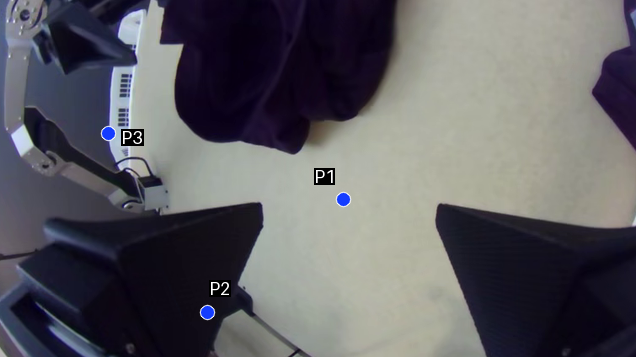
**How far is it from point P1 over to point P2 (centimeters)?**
23.8cm

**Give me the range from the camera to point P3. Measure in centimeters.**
112.3cm

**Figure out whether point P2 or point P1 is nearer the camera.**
Point P2

